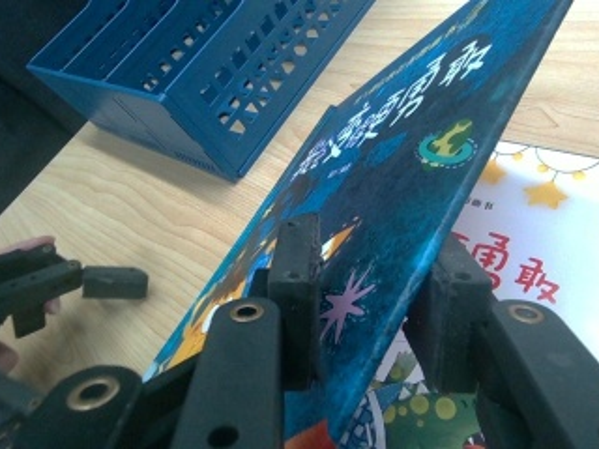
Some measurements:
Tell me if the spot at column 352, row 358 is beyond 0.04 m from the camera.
Yep.
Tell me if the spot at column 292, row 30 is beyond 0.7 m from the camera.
Nope.
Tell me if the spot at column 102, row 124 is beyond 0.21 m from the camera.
Yep.
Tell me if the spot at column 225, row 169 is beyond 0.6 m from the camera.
Nope.
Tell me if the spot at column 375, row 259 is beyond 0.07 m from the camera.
Yep.
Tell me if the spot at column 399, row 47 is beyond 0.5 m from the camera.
Nope.
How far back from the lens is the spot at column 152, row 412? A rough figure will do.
0.06 m.
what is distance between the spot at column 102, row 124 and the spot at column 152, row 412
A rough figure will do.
0.44 m.
